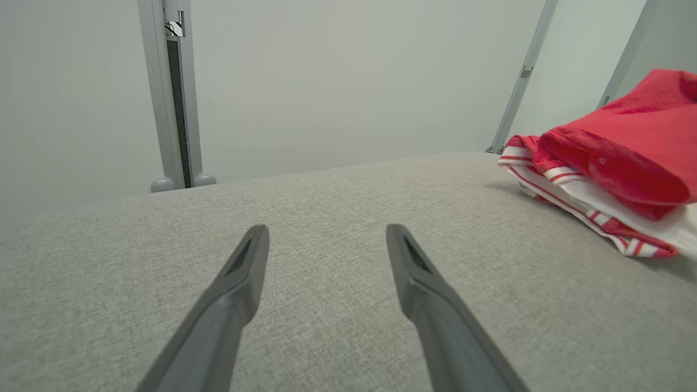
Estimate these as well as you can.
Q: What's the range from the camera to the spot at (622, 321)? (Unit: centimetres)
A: ~19 centimetres.
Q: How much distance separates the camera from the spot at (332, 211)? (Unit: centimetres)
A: ~25 centimetres.
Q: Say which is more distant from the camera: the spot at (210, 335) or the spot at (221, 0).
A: The spot at (221, 0).
